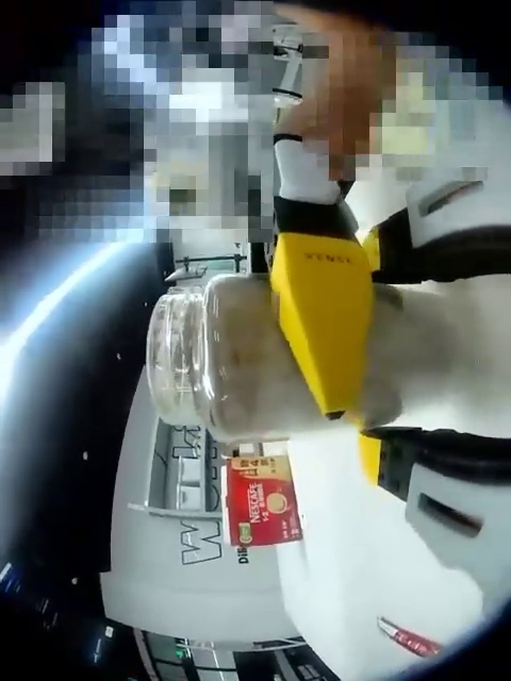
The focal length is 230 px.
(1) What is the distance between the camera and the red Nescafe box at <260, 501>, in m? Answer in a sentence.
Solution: I'd estimate 0.47 m.
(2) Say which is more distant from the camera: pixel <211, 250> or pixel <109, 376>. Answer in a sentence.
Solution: Pixel <211, 250> is farther.
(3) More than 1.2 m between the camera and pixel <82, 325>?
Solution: yes
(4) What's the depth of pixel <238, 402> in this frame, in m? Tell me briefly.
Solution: Looks like 0.07 m.
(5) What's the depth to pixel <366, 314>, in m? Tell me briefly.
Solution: Roughly 0.06 m from the viewpoint.
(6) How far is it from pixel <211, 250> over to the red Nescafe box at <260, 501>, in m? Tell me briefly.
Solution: ~4.92 m
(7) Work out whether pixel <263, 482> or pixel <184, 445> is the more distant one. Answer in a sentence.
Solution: My answer is pixel <184, 445>.
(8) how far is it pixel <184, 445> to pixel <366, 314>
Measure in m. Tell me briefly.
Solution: approx 3.09 m
